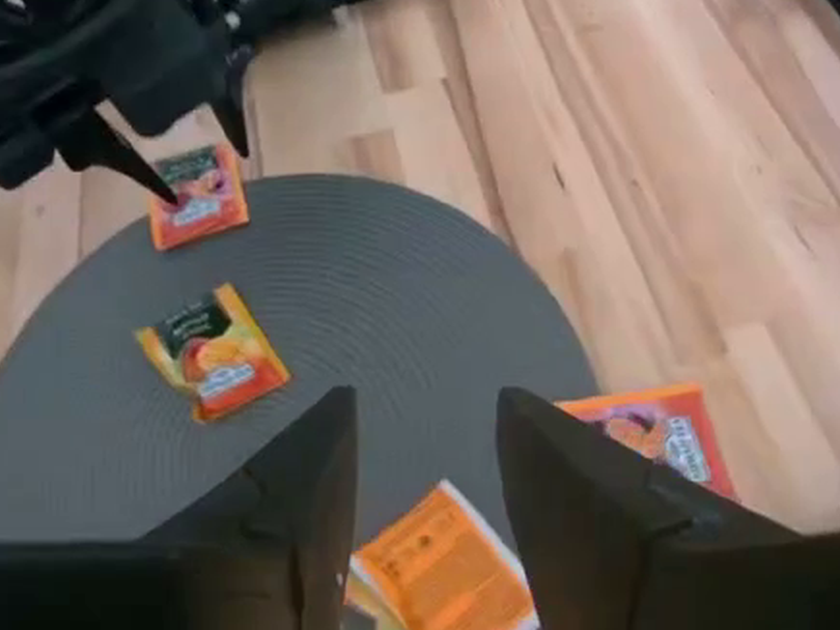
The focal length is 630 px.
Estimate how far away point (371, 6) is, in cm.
48.0
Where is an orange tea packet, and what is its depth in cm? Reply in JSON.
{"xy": [209, 350], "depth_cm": 36.6}
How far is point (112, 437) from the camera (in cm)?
36.2
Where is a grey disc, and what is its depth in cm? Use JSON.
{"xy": [406, 312], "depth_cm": 36.1}
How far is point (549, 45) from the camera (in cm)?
43.0
